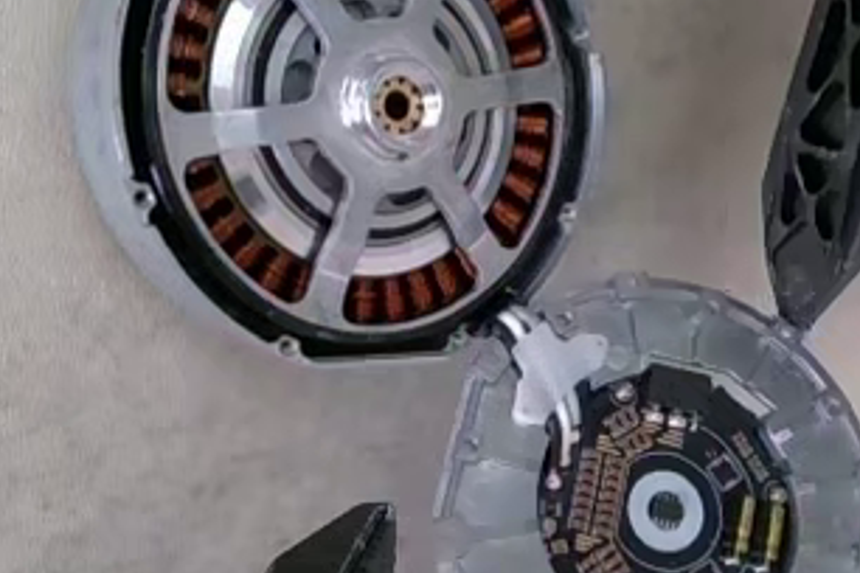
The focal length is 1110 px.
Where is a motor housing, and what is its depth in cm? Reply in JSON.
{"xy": [119, 130], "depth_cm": 17.4}
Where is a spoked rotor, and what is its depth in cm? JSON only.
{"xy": [363, 102], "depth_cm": 18.5}
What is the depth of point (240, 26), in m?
0.177
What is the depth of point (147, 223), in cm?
17.7
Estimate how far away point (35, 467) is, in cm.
20.5
